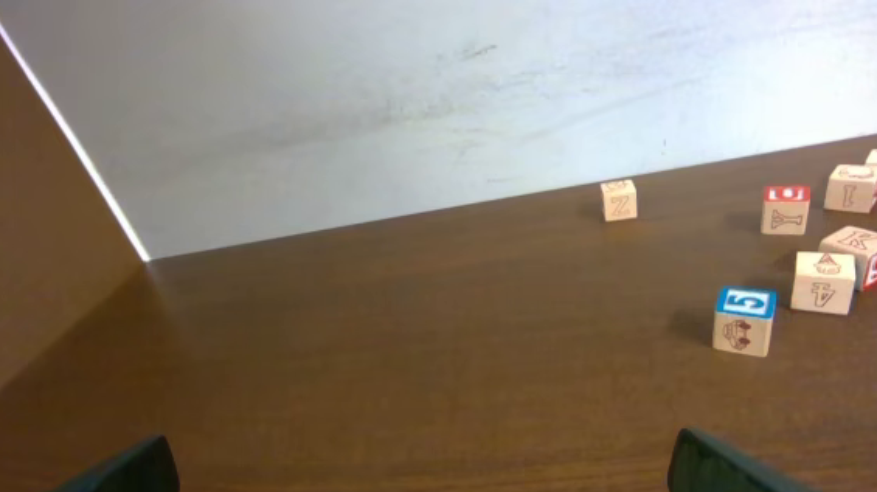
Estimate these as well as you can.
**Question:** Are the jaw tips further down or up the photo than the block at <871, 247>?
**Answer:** Down

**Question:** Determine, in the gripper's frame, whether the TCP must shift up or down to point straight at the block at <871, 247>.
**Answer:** Down

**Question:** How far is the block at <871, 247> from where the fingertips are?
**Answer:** Approximately 37.4cm

